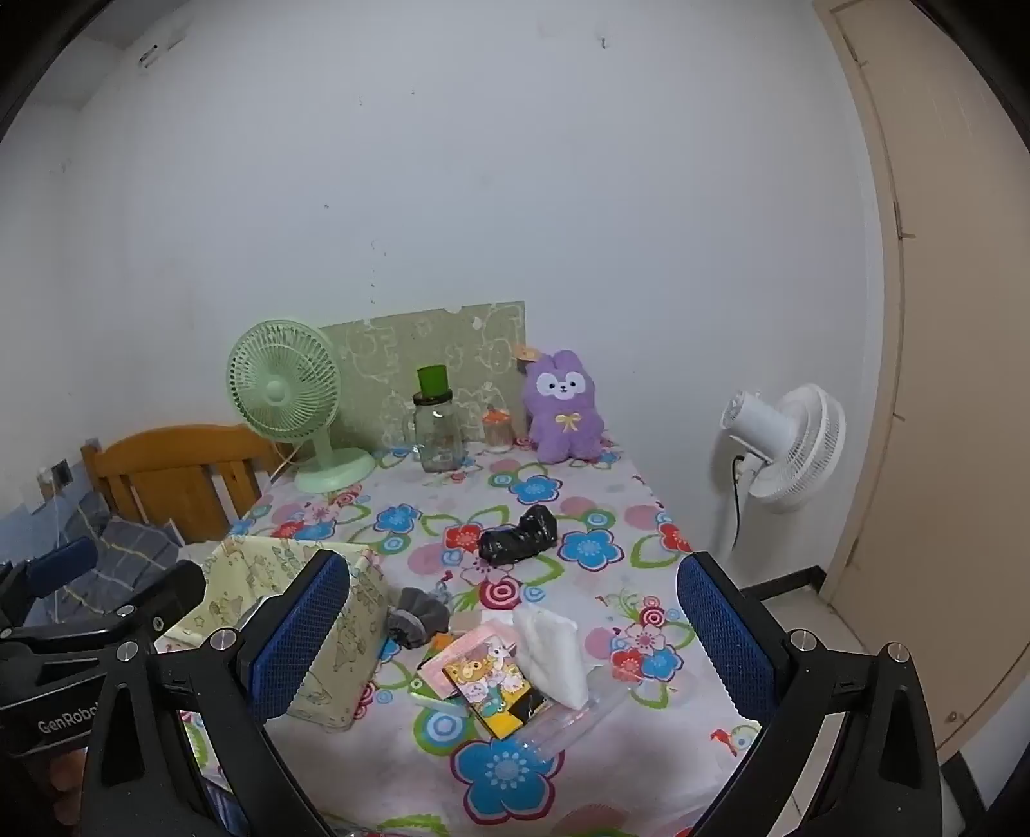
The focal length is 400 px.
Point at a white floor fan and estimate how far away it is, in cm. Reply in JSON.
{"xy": [782, 445], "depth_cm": 65.3}
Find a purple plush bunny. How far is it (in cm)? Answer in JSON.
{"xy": [565, 409], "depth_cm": 68.8}
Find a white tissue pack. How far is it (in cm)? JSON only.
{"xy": [553, 654], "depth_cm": 24.9}
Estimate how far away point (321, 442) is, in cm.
69.1
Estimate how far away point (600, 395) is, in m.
0.806
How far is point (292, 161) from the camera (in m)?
0.580
